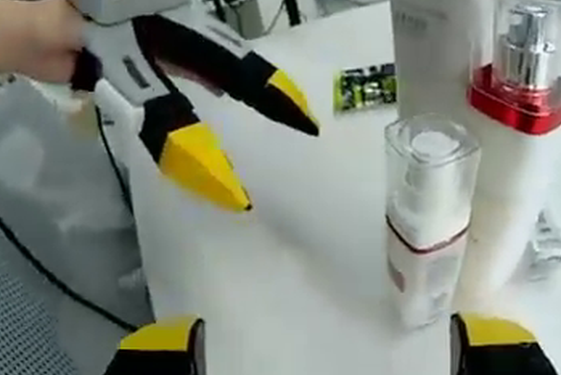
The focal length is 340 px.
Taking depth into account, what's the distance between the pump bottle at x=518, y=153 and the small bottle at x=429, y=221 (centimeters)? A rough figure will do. 4 centimeters.
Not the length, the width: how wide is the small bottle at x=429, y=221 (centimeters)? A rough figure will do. 3 centimeters.
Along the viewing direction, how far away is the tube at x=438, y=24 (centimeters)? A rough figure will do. 13 centimeters.
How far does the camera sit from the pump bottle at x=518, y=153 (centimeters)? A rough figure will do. 11 centimeters.
